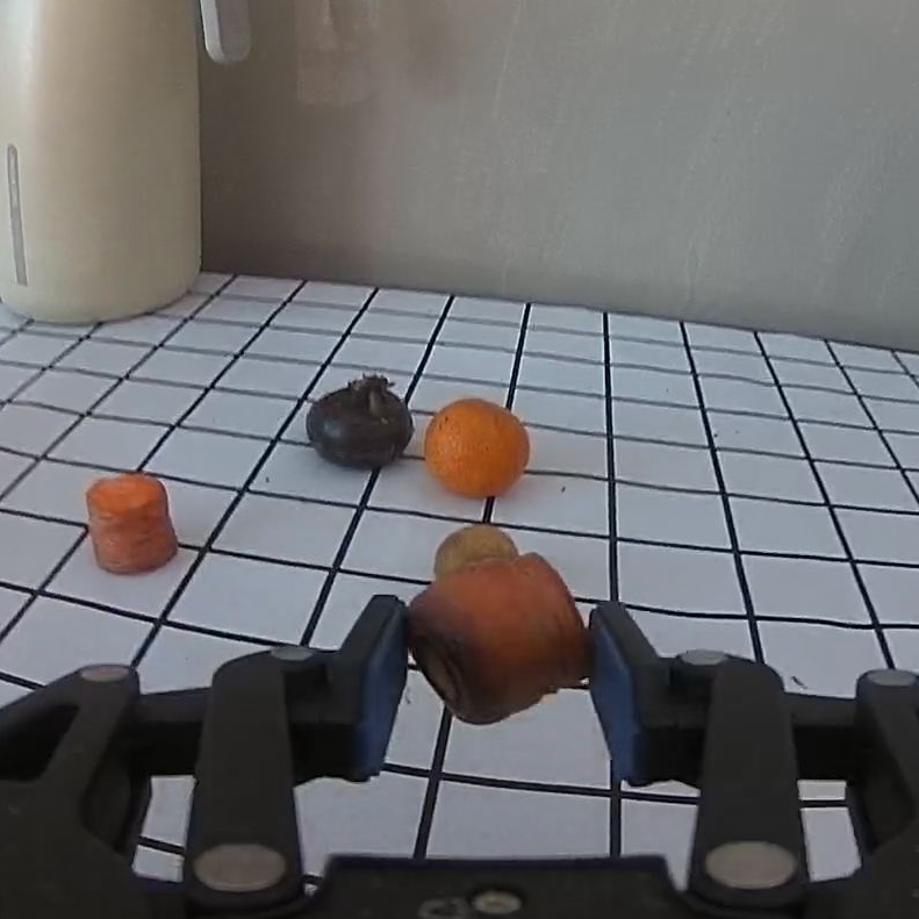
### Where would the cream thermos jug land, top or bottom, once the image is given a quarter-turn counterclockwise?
Bottom

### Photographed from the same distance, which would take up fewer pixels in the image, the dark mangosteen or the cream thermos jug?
The dark mangosteen

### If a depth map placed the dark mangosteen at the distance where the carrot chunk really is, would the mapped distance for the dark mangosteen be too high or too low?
Too low

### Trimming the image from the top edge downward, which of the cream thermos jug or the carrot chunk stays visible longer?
The carrot chunk

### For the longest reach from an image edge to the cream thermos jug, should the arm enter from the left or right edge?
Right

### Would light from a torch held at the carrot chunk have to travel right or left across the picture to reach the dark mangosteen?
Left

